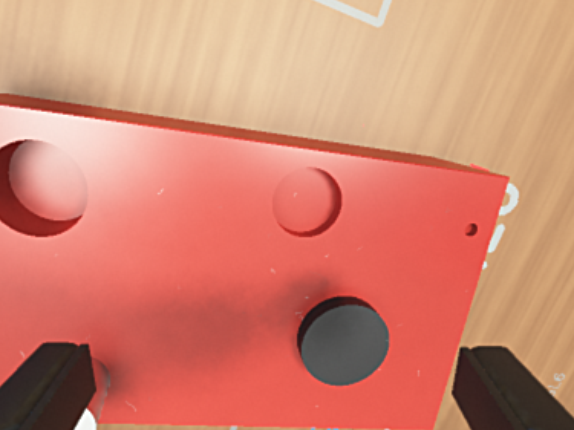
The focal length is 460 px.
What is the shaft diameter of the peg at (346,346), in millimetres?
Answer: 33mm
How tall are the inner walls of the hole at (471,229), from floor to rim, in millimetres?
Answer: 4mm
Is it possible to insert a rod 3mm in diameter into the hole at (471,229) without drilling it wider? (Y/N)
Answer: Y
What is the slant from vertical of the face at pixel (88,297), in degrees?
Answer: 90 deg
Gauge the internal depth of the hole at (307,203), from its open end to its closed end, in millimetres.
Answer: 7mm
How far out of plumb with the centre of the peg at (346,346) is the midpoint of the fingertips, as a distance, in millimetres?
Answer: 45mm
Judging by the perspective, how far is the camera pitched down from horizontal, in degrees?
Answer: 72 deg
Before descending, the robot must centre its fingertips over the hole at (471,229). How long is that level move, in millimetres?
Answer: 83mm
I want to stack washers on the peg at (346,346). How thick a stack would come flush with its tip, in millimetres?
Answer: 8mm
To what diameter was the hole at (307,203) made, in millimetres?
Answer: 24mm
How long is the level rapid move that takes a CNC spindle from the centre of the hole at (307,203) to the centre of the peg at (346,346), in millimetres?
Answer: 53mm
